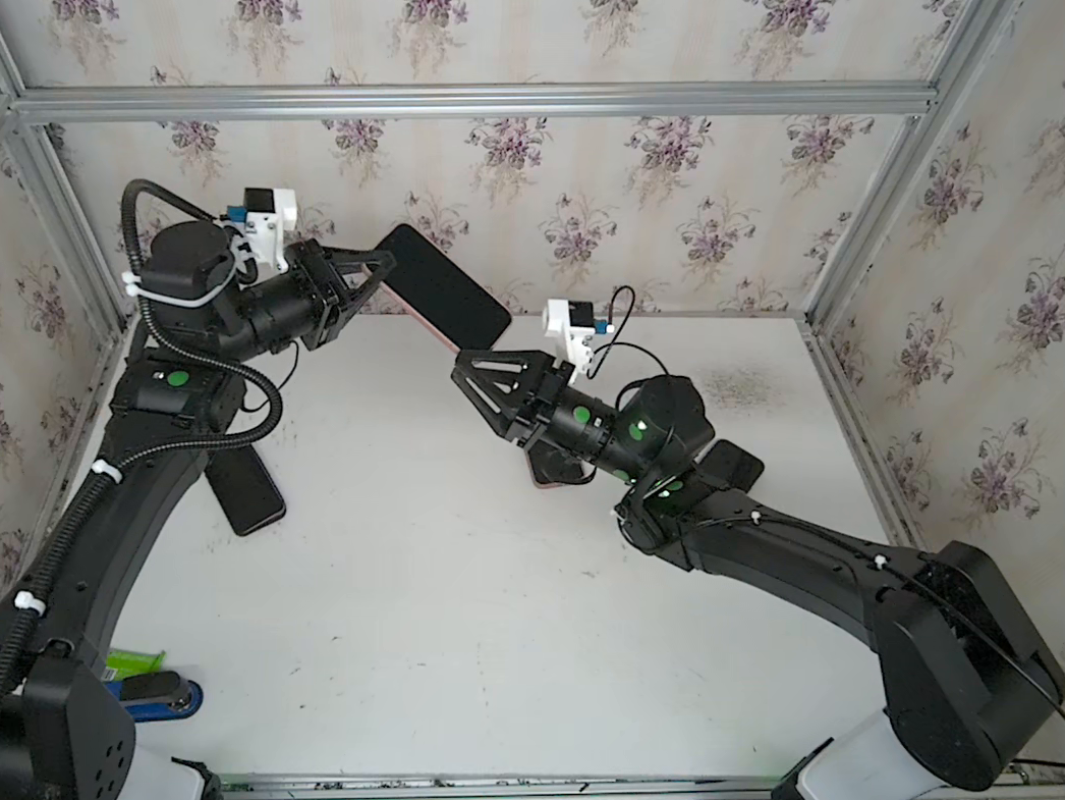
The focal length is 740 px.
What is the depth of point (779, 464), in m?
1.069
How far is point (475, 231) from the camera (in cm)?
119.1
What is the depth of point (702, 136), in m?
1.074
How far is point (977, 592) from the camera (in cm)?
46.7
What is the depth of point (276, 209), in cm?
67.5
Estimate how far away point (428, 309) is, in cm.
70.0
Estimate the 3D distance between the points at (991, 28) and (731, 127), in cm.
30.4
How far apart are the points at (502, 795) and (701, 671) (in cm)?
26.9
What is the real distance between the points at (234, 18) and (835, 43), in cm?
77.8
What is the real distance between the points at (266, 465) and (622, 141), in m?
0.691
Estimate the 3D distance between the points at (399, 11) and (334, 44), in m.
0.098
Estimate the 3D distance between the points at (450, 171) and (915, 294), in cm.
69.5
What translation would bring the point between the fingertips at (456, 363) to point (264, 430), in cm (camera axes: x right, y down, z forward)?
-14.5, 5.5, -15.6
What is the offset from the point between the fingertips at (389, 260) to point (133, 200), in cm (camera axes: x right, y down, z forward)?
-18.1, -2.0, -14.8
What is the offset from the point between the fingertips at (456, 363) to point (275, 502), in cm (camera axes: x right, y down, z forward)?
-23.7, 17.5, 27.8
